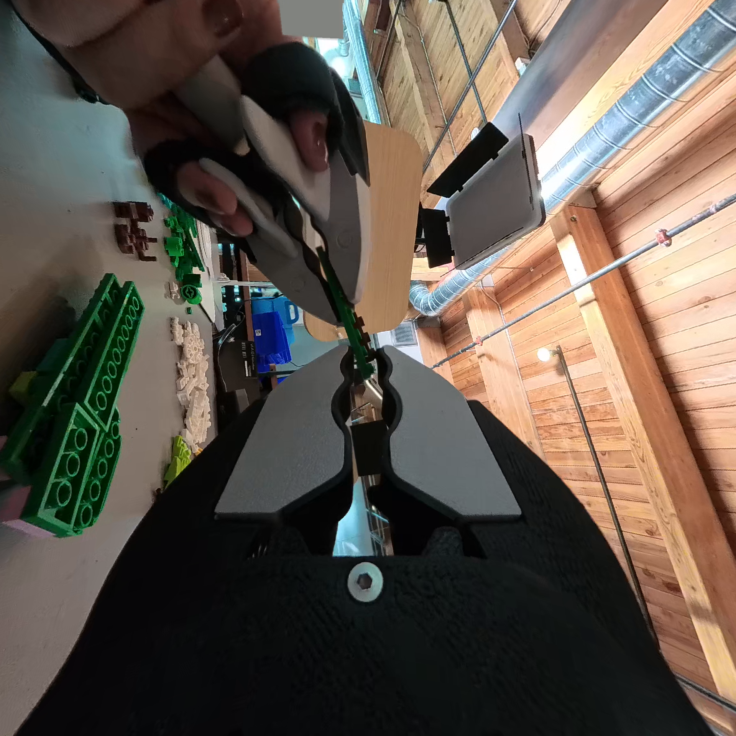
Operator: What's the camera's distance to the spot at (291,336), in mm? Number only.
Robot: 2369
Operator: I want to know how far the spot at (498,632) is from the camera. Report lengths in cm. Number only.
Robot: 4.5
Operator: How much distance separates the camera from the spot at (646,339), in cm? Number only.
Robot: 222.9
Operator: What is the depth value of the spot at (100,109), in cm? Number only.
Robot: 16.8
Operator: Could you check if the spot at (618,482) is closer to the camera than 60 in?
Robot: no
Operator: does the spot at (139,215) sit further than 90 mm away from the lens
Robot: yes
